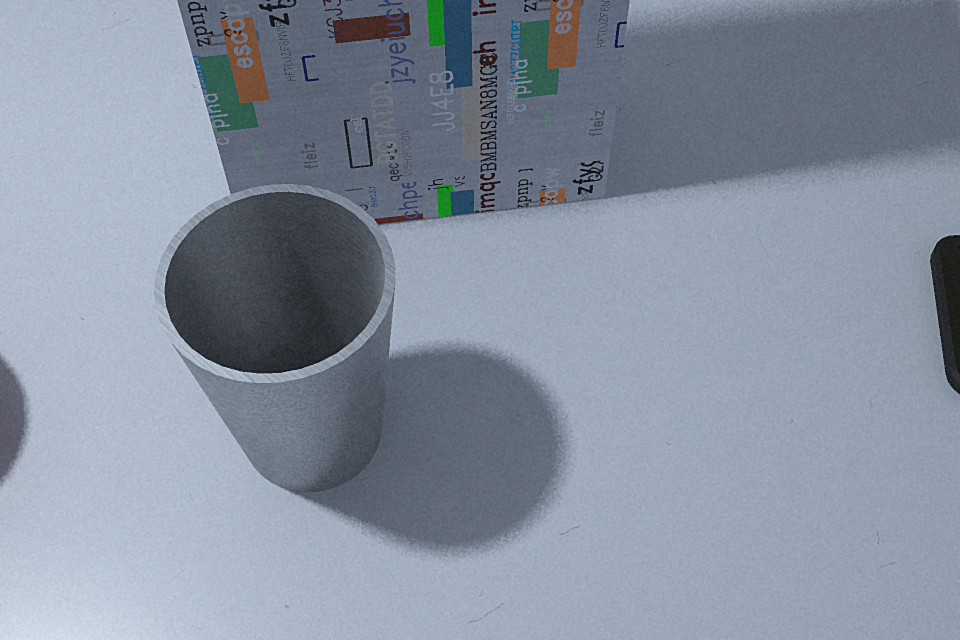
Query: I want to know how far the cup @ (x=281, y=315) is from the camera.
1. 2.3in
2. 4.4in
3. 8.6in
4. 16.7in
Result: 4
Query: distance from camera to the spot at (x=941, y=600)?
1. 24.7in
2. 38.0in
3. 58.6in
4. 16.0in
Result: 4
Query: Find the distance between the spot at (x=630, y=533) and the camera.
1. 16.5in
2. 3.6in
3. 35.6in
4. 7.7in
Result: 1
